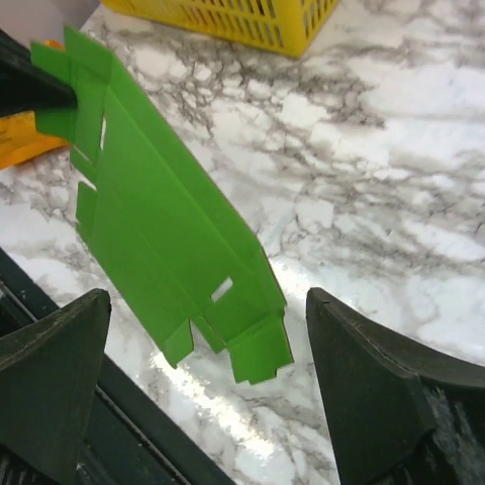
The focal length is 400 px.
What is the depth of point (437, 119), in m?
0.41
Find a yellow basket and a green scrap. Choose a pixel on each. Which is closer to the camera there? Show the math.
Yellow basket: pixel (278, 25), depth: about 43.9 cm
Green scrap: pixel (166, 236), depth: about 24.2 cm
Compare the depths: 24.2 < 43.9
Closer: green scrap
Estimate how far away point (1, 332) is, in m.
0.50
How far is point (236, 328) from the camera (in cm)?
23.2
